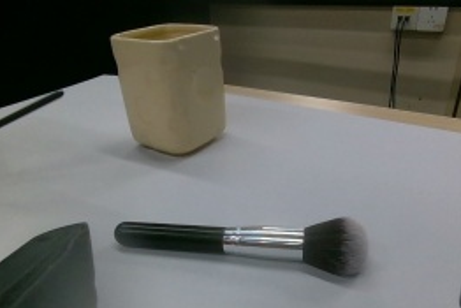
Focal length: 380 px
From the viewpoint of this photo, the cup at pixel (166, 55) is 0.321 metres away.
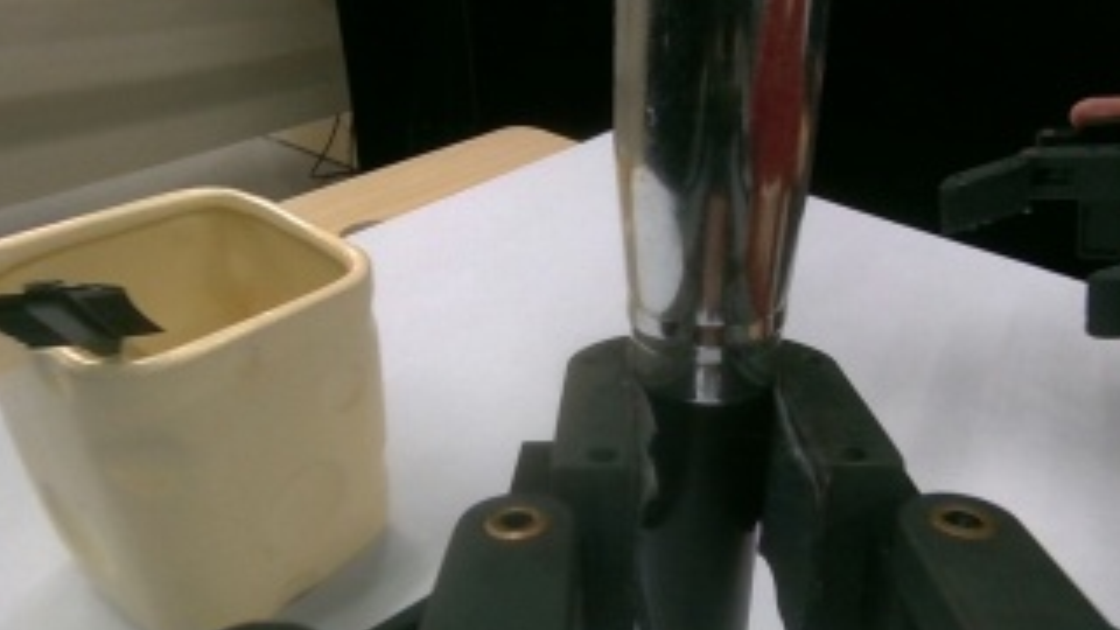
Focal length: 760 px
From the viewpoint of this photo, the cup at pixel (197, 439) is 0.179 metres away.
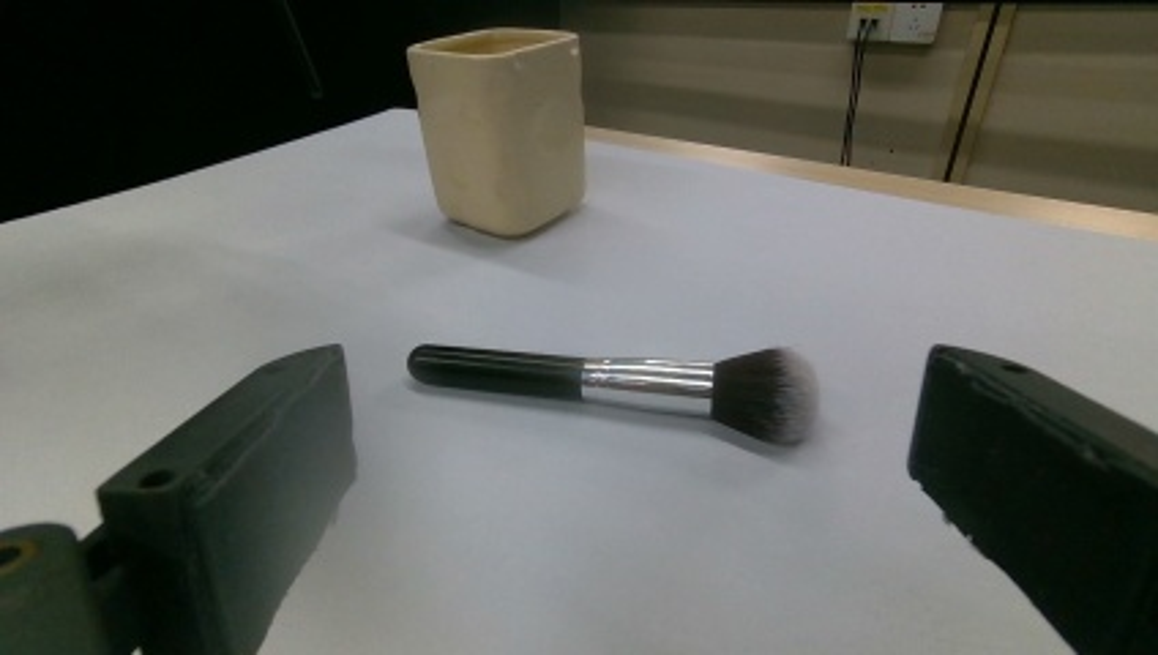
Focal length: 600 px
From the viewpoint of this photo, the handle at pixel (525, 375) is 0.241 metres away.
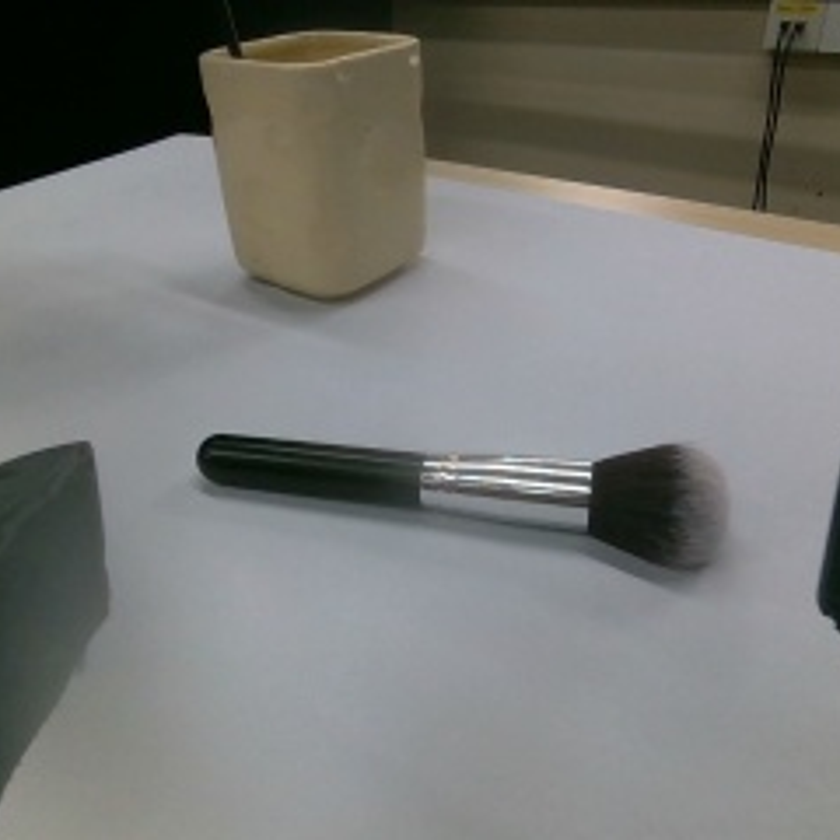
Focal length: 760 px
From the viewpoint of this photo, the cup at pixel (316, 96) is 0.313 metres away.
